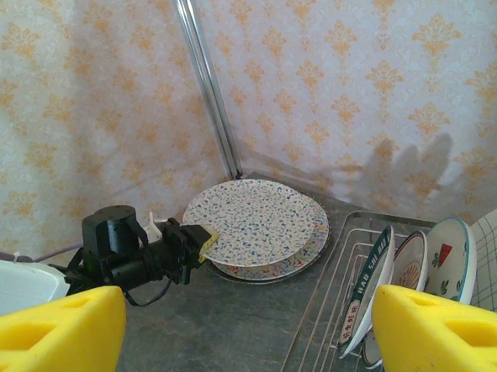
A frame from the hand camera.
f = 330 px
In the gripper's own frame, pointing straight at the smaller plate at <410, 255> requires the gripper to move down.
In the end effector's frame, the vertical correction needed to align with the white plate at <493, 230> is 16.3 cm down.
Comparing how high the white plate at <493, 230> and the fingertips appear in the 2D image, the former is higher.
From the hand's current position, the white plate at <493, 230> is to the right.
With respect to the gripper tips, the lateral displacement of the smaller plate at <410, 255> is 21.0 cm right.
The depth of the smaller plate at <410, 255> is 42.0 cm.
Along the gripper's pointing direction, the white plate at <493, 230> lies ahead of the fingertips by 26.6 cm.
